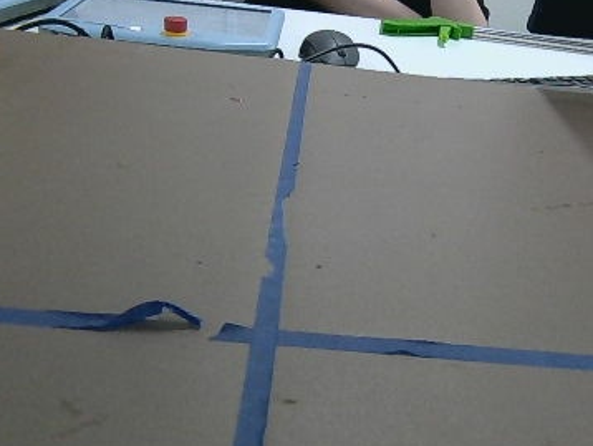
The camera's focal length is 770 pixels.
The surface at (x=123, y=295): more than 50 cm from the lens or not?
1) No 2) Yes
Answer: 1) No
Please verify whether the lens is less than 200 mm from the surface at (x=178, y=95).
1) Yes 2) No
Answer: 2) No
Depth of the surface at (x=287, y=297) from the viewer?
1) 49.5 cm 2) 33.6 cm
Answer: 2) 33.6 cm
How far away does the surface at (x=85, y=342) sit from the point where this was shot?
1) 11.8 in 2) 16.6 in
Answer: 1) 11.8 in
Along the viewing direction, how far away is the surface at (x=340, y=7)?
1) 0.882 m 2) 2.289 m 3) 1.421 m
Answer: 3) 1.421 m
